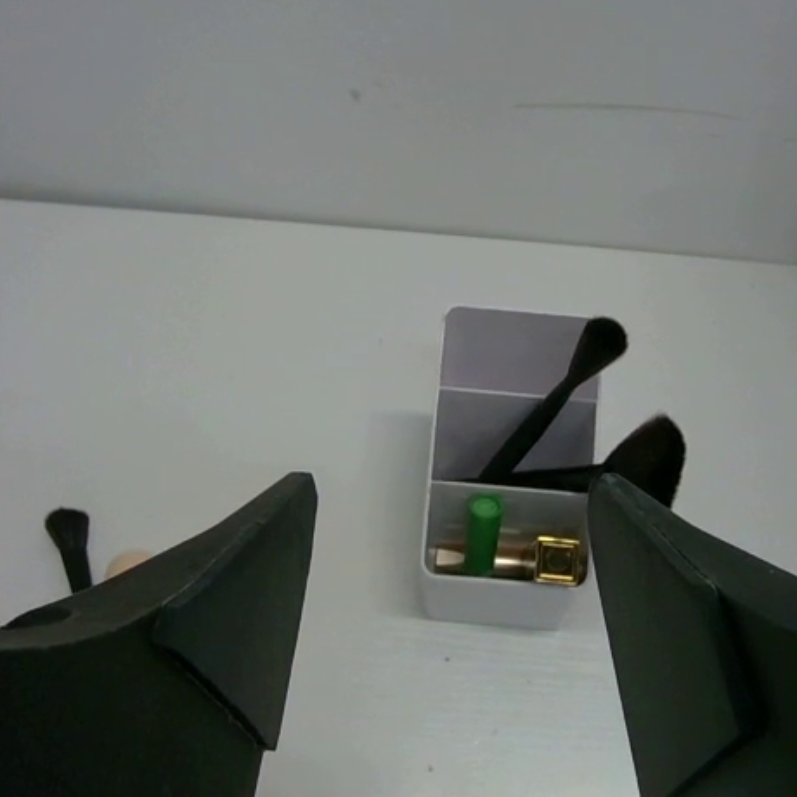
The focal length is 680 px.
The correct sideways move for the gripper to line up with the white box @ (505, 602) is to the right.
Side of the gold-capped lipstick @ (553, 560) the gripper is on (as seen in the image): left
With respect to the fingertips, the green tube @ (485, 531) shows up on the right side of the frame.
